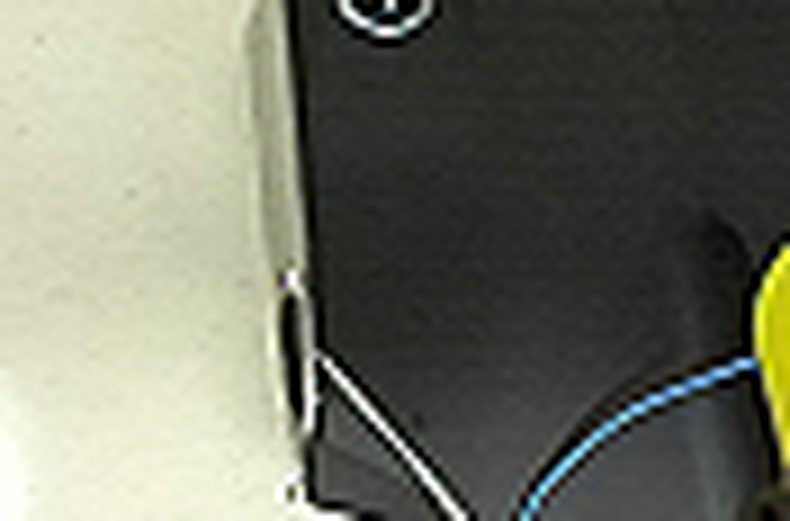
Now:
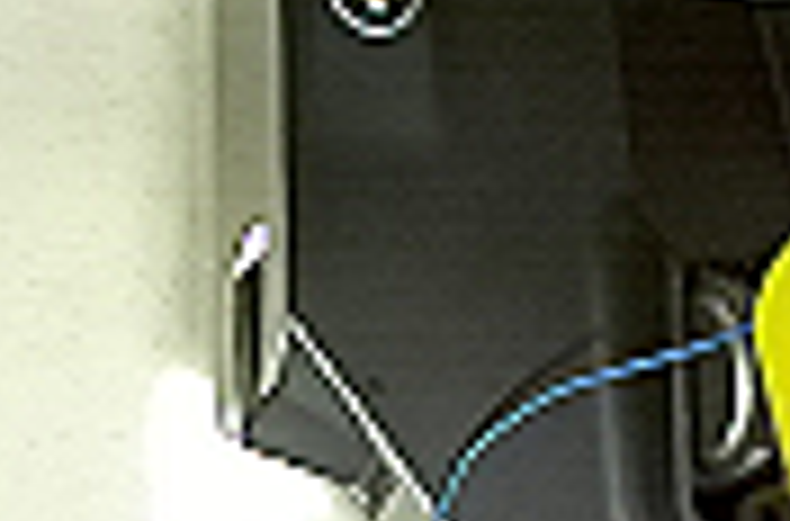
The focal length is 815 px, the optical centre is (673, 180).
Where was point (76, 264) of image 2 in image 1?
[168, 326]
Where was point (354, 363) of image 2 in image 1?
[396, 401]
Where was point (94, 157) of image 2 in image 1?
[175, 216]
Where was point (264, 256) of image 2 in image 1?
[296, 287]
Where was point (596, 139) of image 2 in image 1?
[653, 121]
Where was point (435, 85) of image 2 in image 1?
[462, 83]
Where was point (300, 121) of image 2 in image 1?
[315, 139]
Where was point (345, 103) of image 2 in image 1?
[363, 114]
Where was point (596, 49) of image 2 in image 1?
[643, 21]
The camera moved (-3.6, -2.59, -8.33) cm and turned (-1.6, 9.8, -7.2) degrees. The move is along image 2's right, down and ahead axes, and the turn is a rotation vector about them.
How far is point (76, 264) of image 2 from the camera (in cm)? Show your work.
Match in image 1: (168, 326)
Lens distortion: small
Corrected for the turn = (168, 326) rotated by (1.6, -9.8, 7.2) degrees = (-63, 239)
Parallax in x = -63 - 76 = -139 px
Pixels from centre = -63 - 673 = -736 px
Depth = (focal length * move right - pixels from centre * move ahead) / parallax = (815 * (-3.6) - (-736) * (-8.33)) / (-139) = (-2934 - 6130.88) / (-139) = -9064.88 / (-139) = 65.2 cm
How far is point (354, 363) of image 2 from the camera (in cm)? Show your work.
Match in image 1: (396, 401)
Lens distortion: small
Corrected for the turn = (396, 401) rotated by (1.6, -9.8, 7.2) degrees = (205, 345)
Parallax in x = 205 - 354 = -149 px
Pixels from centre = 205 - 673 = -468 px
Depth = (focal length * move right - pixels from centre * move ahead) / parallax = (815 * (-3.6) - (-468) * (-8.33)) / (-149) = (-2934 - 3898.44) / (-149) = -6832.44 / (-149) = 45.9 cm
